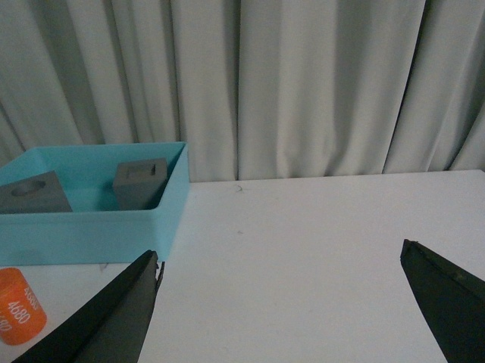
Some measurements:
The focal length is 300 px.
Q: How far is the cylinder at [19, 314] from the tool's pointing line, up or down, in the wrist camera image (cm)? Answer in JSON. Count down as positive.
A: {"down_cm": 22.6}
Q: For the next grasp on the cylinder at [19, 314], shift left or shift right? Answer in JSON.
A: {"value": "left"}
Q: Forward distance along the gripper's pointing direction, fingertips to the cylinder at [19, 314] (cm)? Answer in JSON.
A: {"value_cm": 14.1}
